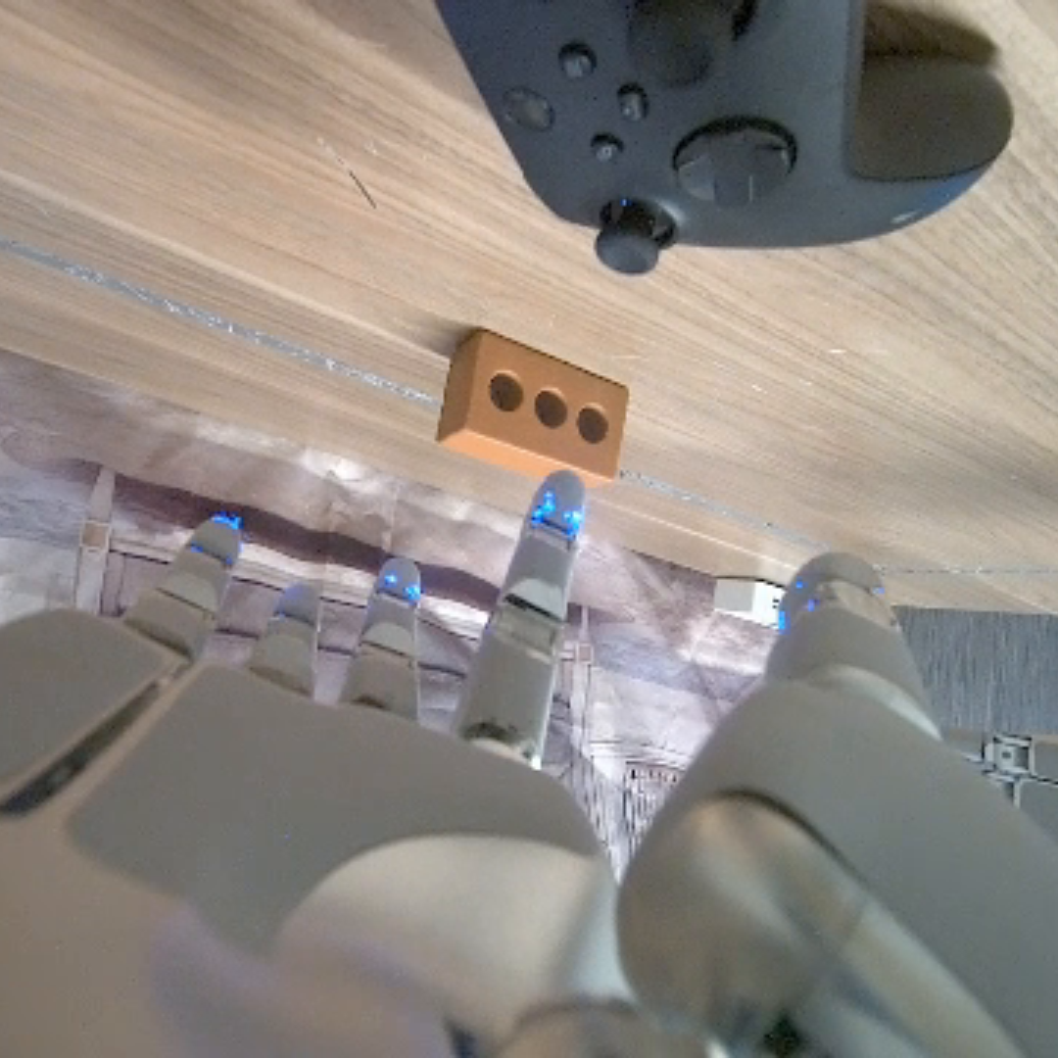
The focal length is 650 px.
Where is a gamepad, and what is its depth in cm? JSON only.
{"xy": [727, 107], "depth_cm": 12.4}
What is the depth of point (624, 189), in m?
0.15
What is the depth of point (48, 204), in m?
0.31
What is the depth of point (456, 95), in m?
0.20
